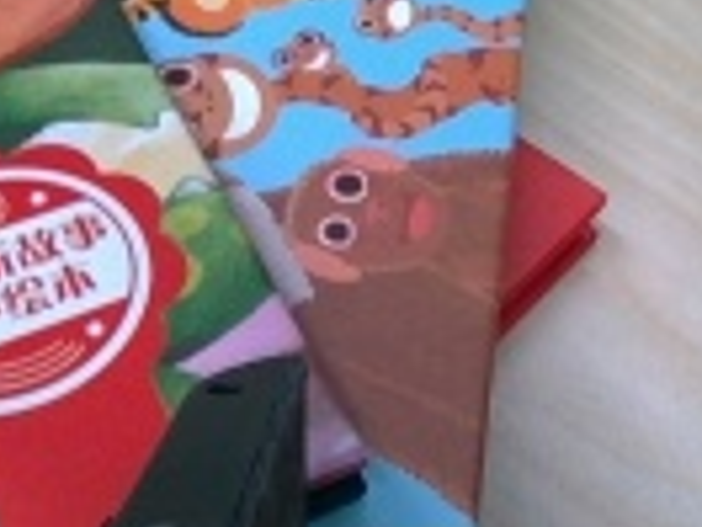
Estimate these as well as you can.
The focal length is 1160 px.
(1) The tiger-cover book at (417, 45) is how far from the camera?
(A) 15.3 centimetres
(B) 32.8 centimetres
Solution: A
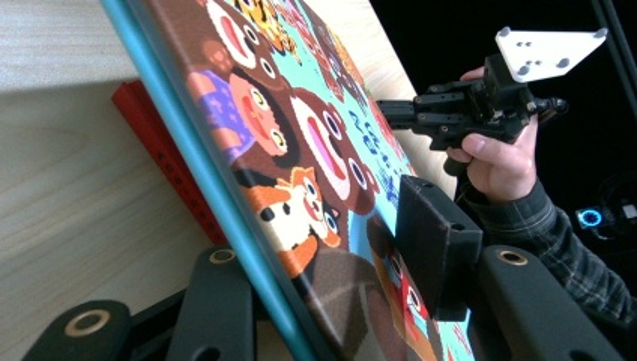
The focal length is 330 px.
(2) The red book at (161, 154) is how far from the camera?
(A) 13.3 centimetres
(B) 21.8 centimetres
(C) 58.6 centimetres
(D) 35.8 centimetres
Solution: A
